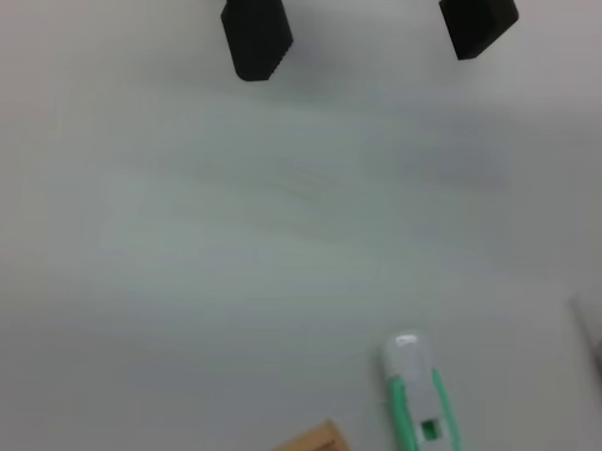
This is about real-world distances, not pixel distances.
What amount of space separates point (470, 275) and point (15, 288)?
0.14 meters

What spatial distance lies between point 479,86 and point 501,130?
0.069 ft

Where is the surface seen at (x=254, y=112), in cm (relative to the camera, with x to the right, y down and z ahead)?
(-1.6, -4.0, 26.2)

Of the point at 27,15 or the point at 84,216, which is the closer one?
the point at 84,216

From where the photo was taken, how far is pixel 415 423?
19.7cm

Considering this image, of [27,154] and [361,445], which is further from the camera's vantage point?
[27,154]

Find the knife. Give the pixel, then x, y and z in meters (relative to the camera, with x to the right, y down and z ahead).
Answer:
(431, 437), at (0.035, 0.056, 0.198)

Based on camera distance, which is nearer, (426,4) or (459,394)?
(459,394)

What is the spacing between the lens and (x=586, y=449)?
20.6 centimetres

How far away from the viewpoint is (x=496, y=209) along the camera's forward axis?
0.810 feet

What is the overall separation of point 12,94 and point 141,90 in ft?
0.14

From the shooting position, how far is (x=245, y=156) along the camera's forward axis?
251 mm

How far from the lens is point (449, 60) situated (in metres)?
0.28

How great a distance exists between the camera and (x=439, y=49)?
0.28 meters

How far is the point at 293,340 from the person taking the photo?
0.711 ft

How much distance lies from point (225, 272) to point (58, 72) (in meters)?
0.10

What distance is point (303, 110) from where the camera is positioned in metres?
0.26

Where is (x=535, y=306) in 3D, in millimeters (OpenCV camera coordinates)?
(72, 25, 228)
